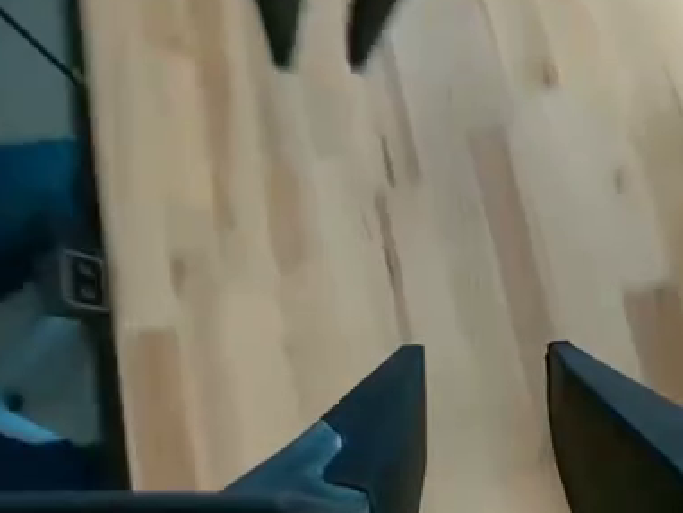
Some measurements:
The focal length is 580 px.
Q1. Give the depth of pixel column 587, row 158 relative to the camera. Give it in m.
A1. 0.45 metres

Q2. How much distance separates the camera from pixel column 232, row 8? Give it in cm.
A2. 55 centimetres

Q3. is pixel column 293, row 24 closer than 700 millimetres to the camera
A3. Yes

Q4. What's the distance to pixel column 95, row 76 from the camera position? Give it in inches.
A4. 22 inches

